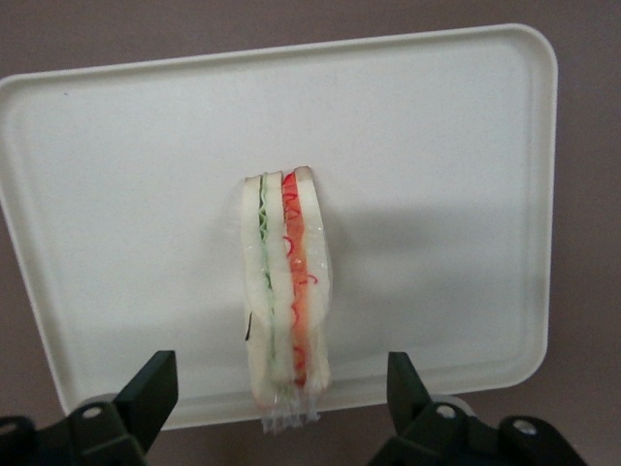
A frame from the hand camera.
depth from camera for the spot at pixel (x=571, y=227)
Report lengths in centimeters.
I'd estimate 28.3 centimetres.
Estimate depth: the spot at pixel (x=573, y=235). Report lengths in centimeters.
It's about 28.4 centimetres away.
camera to the spot at pixel (x=329, y=102) distance pls
Report lengths in centimeters.
I'd say 25.4 centimetres.
If I'm looking through this camera, how far away is the spot at pixel (x=482, y=174), in centimeters?
It's about 27.0 centimetres away.
What's the z-distance of the spot at pixel (x=211, y=57) from the camera, in centimeters?
Around 24.1 centimetres.
What is the distance between the camera and the spot at pixel (x=224, y=188), in centimeters?
Maybe 26.4 centimetres.
What is the depth value of the spot at pixel (x=539, y=36), in centimeters?
That's 24.6 centimetres.
